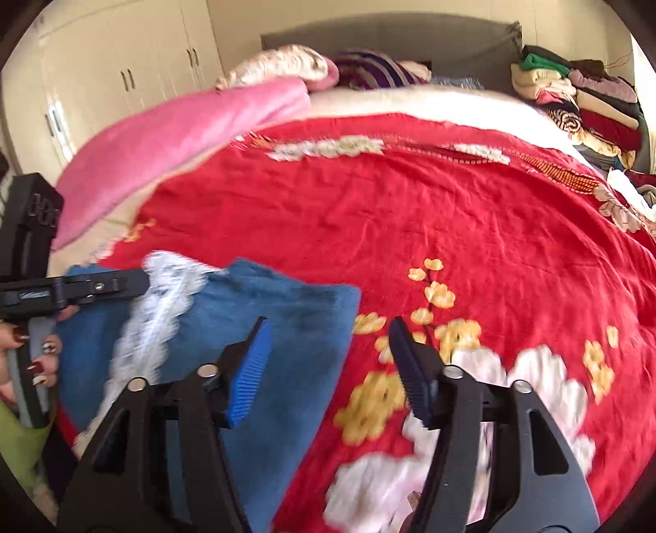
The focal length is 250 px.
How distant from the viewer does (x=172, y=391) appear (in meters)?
0.065

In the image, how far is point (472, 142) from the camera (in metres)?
0.370

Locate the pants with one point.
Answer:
[262, 312]

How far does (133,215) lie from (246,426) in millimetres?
498

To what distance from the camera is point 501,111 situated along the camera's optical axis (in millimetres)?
617

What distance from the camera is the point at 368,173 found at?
30.6cm

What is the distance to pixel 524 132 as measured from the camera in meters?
0.442

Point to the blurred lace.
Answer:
[159,304]

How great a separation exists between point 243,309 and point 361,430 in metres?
0.104

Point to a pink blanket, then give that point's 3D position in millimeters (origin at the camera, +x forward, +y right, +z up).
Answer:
[171,140], at (564, -445, 349)

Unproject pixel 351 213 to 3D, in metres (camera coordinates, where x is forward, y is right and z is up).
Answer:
(0.250, 0.025, 0.048)

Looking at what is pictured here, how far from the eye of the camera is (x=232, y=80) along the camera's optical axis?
0.901 m

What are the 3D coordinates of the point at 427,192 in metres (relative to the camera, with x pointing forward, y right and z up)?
(0.264, 0.114, 0.079)

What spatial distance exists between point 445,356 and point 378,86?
1.419 m

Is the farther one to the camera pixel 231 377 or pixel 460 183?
pixel 460 183

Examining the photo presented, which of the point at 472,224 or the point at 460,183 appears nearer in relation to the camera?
the point at 472,224

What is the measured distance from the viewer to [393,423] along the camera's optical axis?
0.110 meters

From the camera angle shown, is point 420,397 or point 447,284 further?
point 447,284

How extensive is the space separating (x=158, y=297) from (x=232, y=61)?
3027 mm

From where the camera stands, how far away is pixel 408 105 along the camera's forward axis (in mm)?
714
